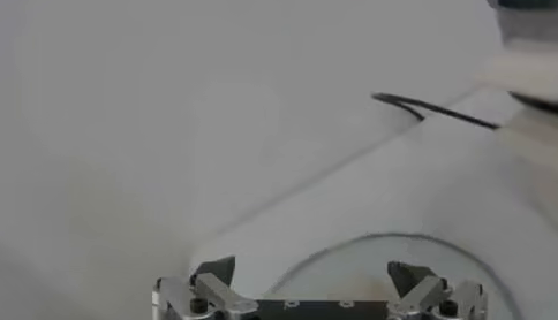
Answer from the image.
Query: How far from the camera would you say the spot at (115,124) is in metres? Number only.
Result: 0.548
Query: Could you estimate how far the spot at (161,177) is from the camera in metres? Number only.
Result: 0.586
Query: is the camera less than 0.45 m away from the spot at (155,169)
Result: no
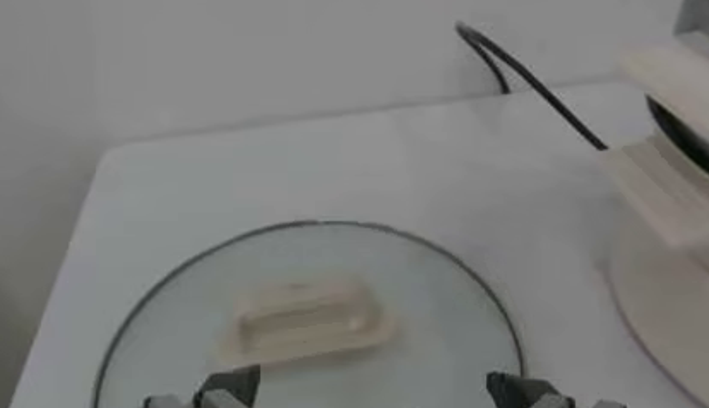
Query: How far from the camera would you say the spot at (411,367) is in metres? Number only.
Result: 0.349
Query: Could you estimate how far the spot at (696,155) is from the camera in metres? Number only.
Result: 0.278
Query: is the camera less than 1.2 m away from the spot at (595,2)
Result: yes
